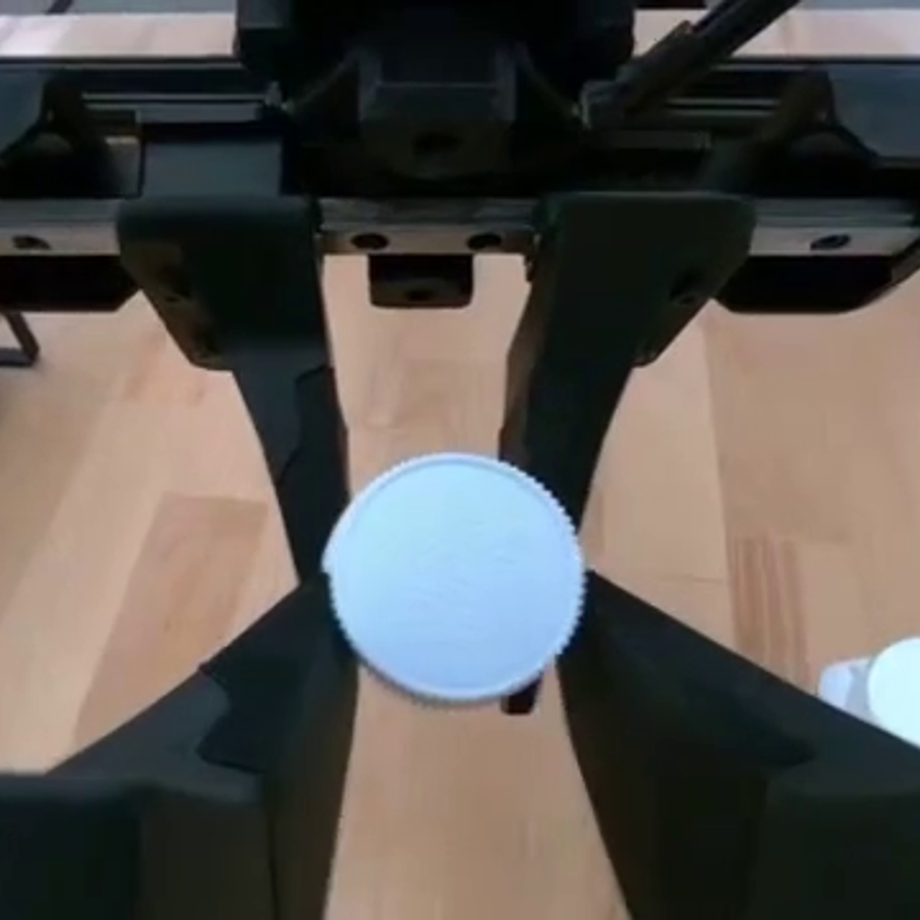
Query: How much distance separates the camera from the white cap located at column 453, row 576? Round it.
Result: ~8 centimetres.
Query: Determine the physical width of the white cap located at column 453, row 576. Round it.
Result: ~3 centimetres.
